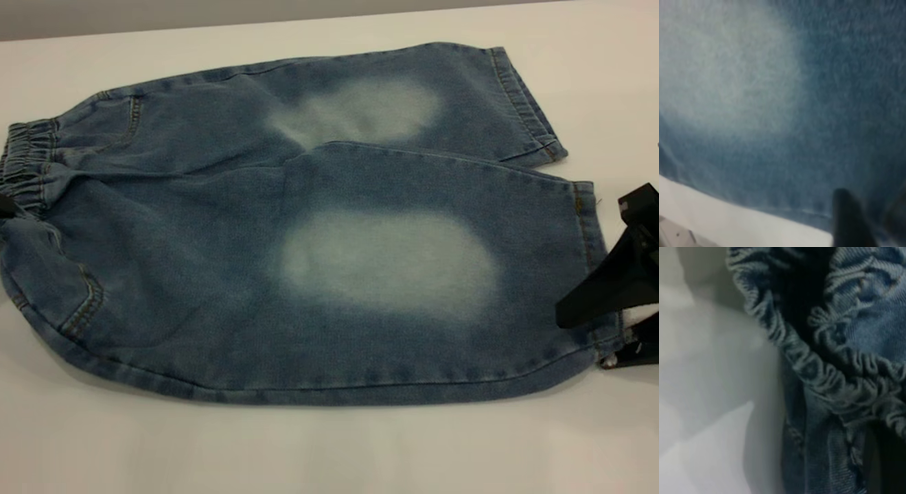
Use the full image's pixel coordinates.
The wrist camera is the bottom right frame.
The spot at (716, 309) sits 14 cm from the camera.
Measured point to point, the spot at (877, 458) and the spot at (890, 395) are 3 cm apart.
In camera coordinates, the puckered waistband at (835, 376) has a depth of 12 cm.
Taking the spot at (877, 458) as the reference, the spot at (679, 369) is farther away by 3 cm.
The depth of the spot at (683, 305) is 12 cm.
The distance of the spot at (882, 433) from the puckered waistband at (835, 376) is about 3 cm.
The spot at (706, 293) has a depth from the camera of 13 cm.
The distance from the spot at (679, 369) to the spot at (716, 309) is 3 cm.
